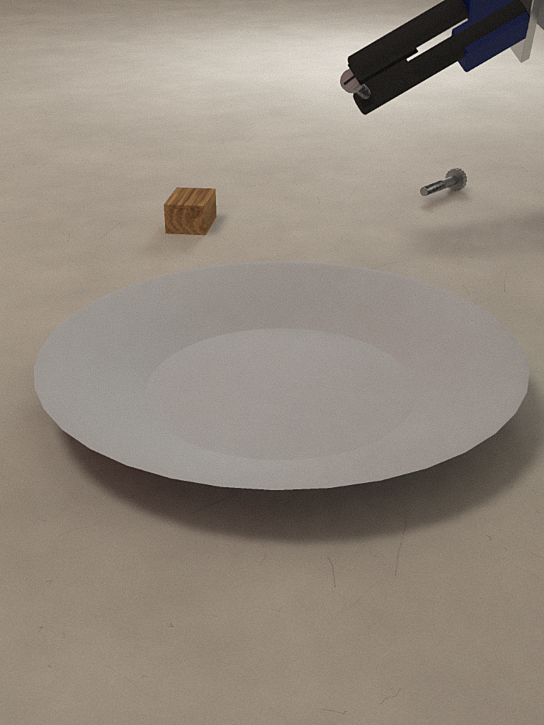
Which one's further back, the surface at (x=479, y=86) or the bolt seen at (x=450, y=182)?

Between the surface at (x=479, y=86) and the bolt seen at (x=450, y=182), the more distant from the lens is the surface at (x=479, y=86).

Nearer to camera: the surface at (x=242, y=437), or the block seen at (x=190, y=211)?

Out of the surface at (x=242, y=437) and the block seen at (x=190, y=211), closest to the camera is the surface at (x=242, y=437).

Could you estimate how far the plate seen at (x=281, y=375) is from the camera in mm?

The estimated depth of the plate seen at (x=281, y=375) from the camera is 388 millimeters.

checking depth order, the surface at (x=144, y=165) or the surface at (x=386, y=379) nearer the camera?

The surface at (x=144, y=165) and the surface at (x=386, y=379) differ in depth, and the closer of them is the surface at (x=386, y=379).

